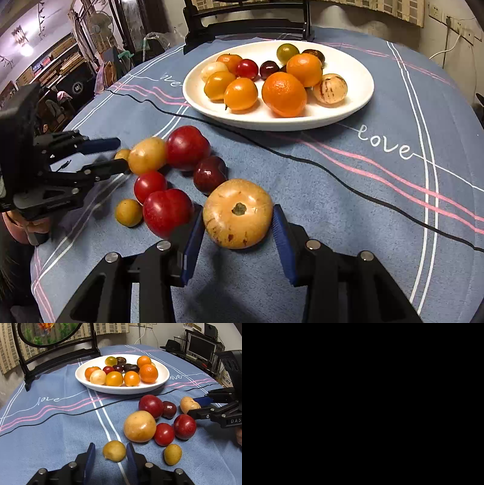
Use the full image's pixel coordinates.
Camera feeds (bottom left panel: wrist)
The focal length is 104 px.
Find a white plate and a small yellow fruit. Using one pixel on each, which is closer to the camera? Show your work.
White plate: at (121, 390), depth ≈ 17.6 cm
Small yellow fruit: at (114, 452), depth ≈ 11.6 cm
Compare the depths: 11.6 < 17.6
Closer: small yellow fruit
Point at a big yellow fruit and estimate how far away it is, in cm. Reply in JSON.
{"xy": [139, 426], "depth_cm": 12.2}
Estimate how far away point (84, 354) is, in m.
0.397
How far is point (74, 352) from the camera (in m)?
0.378
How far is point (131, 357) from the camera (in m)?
0.326
